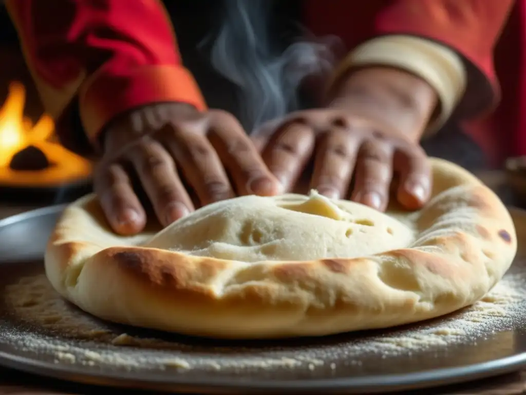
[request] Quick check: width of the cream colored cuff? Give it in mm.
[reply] 89 mm.
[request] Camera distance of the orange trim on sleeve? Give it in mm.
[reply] 737 mm.
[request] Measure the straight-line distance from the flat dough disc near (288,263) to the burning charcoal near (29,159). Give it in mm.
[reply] 558 mm.
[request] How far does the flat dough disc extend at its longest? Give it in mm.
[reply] 234 mm.
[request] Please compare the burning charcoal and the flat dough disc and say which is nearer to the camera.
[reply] The flat dough disc.
